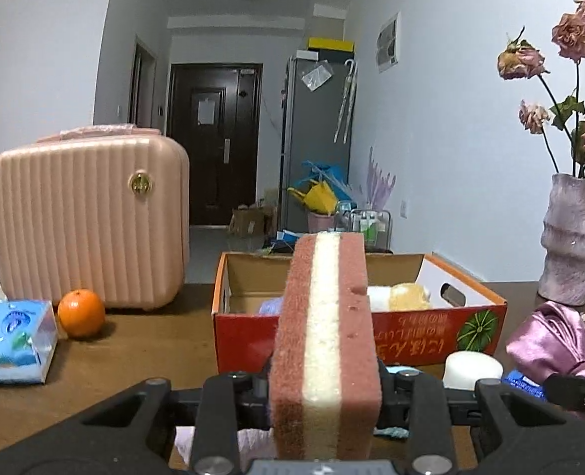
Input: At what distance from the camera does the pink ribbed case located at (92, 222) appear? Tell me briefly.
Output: Around 0.446 metres.
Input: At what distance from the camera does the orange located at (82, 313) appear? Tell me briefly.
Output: Around 0.397 metres.
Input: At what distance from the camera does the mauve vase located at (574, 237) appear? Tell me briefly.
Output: Around 0.530 metres.
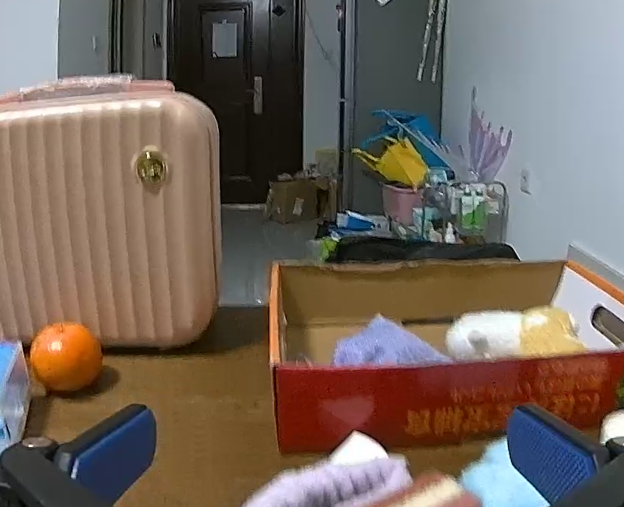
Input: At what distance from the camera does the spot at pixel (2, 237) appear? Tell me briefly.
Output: Around 0.463 metres.
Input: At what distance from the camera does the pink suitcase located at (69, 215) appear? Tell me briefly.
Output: Around 0.463 metres.
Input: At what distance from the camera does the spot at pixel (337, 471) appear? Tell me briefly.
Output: Around 0.270 metres.
